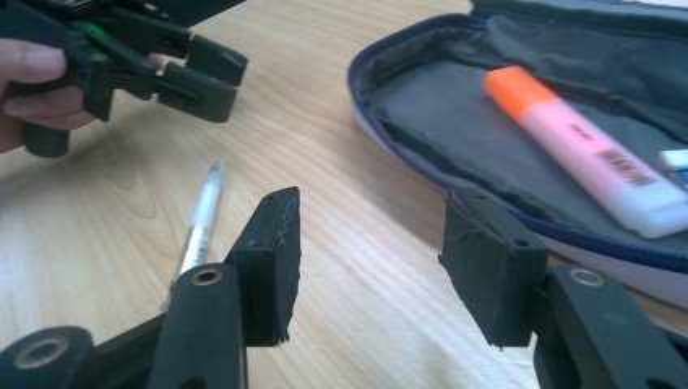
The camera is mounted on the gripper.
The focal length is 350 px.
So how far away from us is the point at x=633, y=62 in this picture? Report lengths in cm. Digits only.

19.1

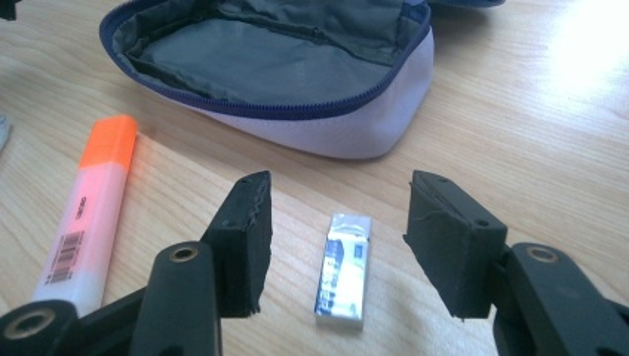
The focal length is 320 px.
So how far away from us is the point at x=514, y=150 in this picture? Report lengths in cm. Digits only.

16.4

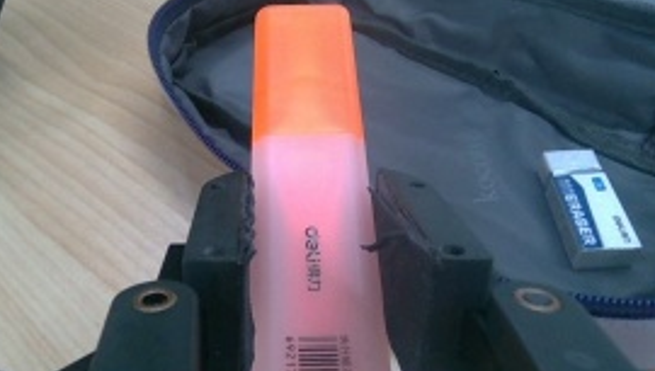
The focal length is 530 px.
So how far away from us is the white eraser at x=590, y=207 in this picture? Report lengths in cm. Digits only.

18.1

